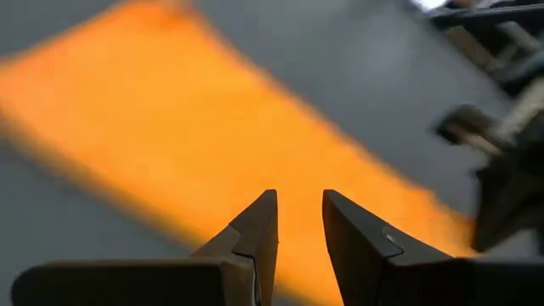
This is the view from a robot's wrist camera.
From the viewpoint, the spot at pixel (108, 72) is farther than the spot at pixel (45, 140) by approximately 3.7 cm.
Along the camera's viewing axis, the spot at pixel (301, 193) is 22.2 cm out.
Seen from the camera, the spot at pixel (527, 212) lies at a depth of 22.5 cm.
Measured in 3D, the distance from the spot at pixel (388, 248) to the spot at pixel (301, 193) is 16.0 cm.
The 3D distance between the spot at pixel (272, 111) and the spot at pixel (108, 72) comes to 13.2 cm.
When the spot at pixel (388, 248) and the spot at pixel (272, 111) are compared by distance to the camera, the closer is the spot at pixel (388, 248).
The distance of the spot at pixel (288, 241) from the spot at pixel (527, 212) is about 20.2 cm.
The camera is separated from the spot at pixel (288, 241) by 19.4 cm.
